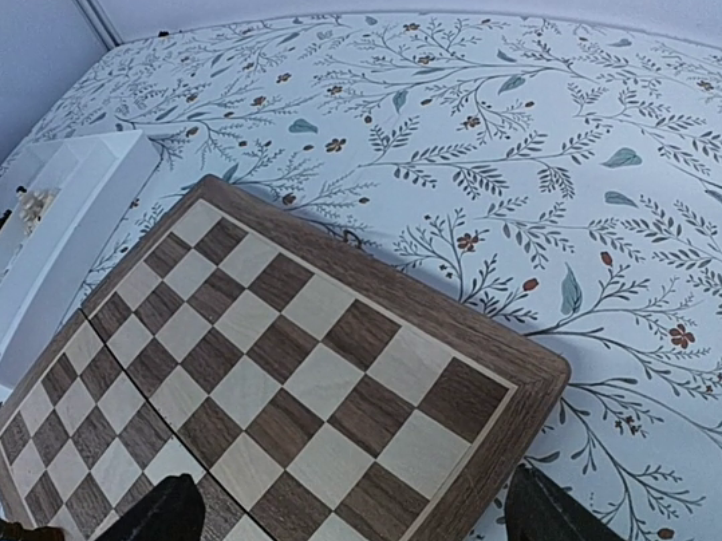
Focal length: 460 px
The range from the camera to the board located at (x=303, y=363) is 0.22 metres.
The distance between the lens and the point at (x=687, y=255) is 0.23 metres.
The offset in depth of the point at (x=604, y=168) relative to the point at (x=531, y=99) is -0.05 metres.
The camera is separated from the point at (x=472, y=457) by 0.18 metres.
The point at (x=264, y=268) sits 0.27 metres from the camera.
